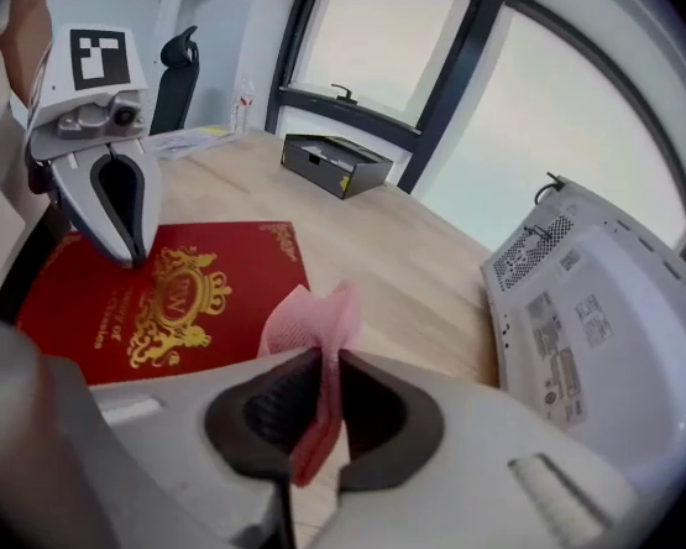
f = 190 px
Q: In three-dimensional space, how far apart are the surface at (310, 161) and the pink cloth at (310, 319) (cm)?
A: About 37.3 centimeters
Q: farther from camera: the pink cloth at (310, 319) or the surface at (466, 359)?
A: The surface at (466, 359)
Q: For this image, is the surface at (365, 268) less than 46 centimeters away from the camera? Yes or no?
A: Yes
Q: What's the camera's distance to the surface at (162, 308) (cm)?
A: About 10.1 centimeters
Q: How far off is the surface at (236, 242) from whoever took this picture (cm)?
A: About 15.9 centimeters
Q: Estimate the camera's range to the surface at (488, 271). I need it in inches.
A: About 12.6 inches
